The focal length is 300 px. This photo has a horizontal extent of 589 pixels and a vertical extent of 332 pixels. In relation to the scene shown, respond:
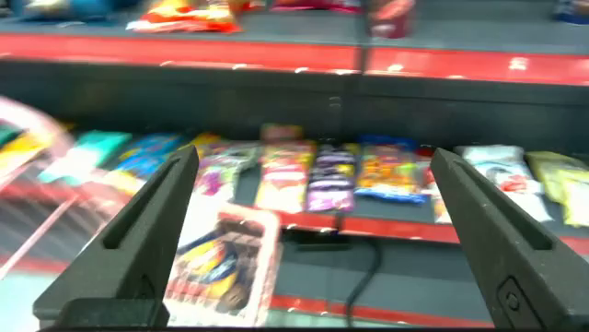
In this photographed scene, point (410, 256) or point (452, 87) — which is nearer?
point (452, 87)

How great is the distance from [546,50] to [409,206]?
1.382 feet

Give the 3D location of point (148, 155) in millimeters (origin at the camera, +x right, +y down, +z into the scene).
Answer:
(-423, -48, 860)

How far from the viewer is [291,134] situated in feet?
3.080

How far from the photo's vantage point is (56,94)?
0.943 meters

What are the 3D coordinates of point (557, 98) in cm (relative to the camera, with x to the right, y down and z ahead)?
(68.5, -19.3, 77.7)

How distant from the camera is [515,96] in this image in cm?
78.3

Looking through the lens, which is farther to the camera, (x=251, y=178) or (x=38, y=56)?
(x=251, y=178)

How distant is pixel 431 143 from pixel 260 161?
1.711 ft

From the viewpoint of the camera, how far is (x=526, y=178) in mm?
764

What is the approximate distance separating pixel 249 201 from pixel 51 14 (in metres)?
0.542

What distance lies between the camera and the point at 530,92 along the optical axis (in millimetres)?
772

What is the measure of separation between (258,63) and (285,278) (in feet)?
2.549

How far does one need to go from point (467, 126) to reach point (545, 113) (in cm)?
19.0

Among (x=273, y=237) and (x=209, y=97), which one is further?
(x=209, y=97)

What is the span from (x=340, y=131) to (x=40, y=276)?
1.224 meters

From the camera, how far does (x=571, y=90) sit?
2.489 feet

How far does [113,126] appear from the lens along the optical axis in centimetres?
100.9

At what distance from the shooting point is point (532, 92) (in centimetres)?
77.2

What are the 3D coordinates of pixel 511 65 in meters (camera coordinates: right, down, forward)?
(0.315, -0.155, 0.433)

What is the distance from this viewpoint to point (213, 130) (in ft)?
3.200

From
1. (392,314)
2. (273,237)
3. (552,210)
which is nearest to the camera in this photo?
(273,237)

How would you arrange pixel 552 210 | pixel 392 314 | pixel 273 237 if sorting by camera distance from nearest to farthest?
pixel 273 237
pixel 552 210
pixel 392 314
